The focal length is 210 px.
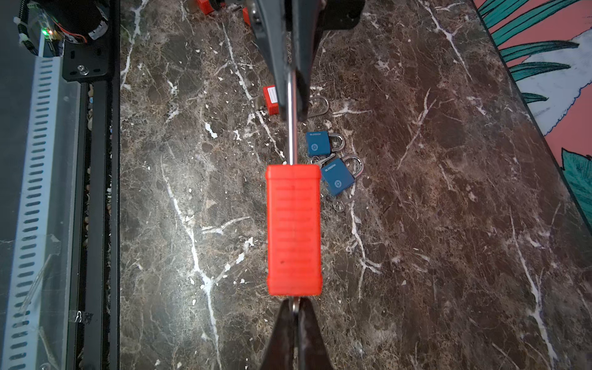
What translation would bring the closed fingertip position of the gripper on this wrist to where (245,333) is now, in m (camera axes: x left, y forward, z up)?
(0.061, 0.177, -0.124)

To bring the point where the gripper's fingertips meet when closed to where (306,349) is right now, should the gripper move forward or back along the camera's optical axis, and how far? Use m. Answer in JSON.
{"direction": "back", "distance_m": 0.032}

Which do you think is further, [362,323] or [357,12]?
[362,323]

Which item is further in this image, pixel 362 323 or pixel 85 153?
pixel 85 153

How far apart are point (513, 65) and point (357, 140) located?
1.274 ft

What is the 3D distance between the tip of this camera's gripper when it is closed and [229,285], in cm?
22.0

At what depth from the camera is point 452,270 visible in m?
0.306

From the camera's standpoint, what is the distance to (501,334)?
28.9 centimetres

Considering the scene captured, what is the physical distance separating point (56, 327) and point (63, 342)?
20 millimetres

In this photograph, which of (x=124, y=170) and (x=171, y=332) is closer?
(x=171, y=332)

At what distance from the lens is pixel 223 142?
1.095ft

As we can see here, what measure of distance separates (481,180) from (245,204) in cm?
38.6

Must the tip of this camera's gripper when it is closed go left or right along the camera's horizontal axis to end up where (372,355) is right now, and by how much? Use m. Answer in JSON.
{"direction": "right", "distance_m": 0.104}

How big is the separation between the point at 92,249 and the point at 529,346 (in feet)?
2.017

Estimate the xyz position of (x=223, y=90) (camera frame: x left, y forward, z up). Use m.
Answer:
(0.121, 0.357, 0.160)

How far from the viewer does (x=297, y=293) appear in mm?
75

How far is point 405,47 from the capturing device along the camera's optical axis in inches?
15.93

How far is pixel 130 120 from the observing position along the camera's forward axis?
1.093 ft

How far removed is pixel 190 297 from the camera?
277mm

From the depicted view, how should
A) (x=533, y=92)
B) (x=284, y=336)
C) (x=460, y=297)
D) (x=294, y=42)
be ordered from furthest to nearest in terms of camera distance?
(x=533, y=92) > (x=460, y=297) > (x=294, y=42) > (x=284, y=336)

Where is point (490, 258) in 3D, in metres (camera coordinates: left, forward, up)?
(-0.297, 0.314, -0.096)

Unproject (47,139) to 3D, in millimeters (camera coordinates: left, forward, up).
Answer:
(371, 314, 73)

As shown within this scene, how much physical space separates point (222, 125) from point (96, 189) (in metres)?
0.201

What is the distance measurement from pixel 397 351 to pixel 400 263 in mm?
106

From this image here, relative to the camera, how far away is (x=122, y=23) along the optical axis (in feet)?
1.239

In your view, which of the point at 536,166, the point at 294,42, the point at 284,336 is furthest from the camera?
the point at 536,166

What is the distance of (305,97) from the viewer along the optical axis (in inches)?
3.75
